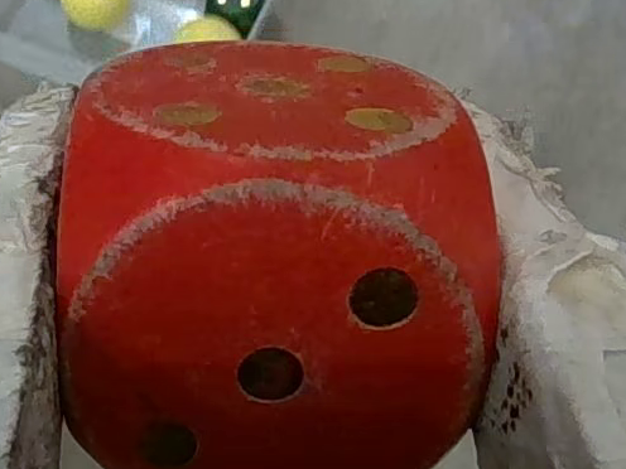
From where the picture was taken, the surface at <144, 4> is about 766 millimetres away.
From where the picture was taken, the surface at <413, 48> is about 776 millimetres away.
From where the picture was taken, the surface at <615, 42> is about 800 millimetres away.
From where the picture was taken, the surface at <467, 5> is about 798 millimetres away.
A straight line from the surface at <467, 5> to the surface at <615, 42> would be 138 millimetres long.
